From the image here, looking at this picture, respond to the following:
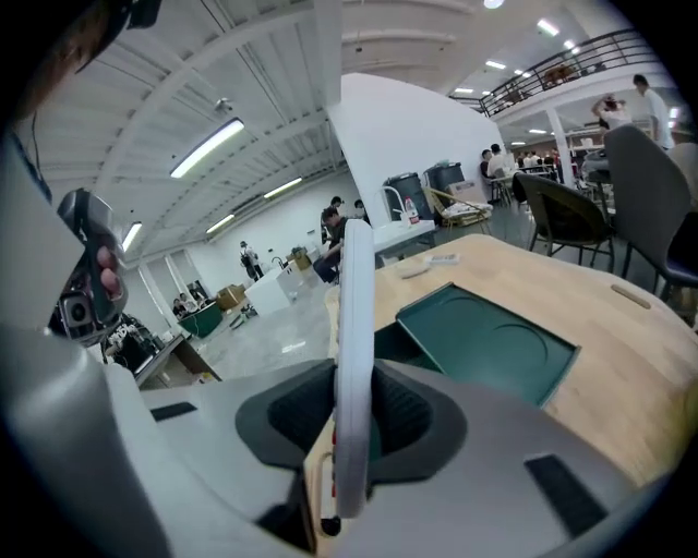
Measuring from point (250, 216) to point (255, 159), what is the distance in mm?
2230

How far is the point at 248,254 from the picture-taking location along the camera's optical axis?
14.199 ft

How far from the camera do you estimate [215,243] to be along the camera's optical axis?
4.448 meters

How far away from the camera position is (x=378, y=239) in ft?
3.658

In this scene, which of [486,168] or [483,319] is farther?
[486,168]

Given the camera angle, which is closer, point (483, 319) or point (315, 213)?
point (483, 319)

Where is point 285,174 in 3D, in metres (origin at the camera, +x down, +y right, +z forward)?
(-2.741, -1.751, 3.729)

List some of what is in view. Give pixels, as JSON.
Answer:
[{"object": "white remote control", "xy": [356, 327]}]

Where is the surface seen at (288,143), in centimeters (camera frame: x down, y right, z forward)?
(-264.3, -123.3, 255.0)

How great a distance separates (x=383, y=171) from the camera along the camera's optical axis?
2316mm

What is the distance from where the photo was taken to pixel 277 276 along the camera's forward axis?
2779 mm

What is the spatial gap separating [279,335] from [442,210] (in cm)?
234.3

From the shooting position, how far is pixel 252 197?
4140 mm

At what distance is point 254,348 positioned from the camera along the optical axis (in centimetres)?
198.1

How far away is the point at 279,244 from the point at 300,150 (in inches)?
108.30

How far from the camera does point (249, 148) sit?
2097 mm

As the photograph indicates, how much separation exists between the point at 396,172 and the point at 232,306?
540.8cm

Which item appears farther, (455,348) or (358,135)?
(358,135)
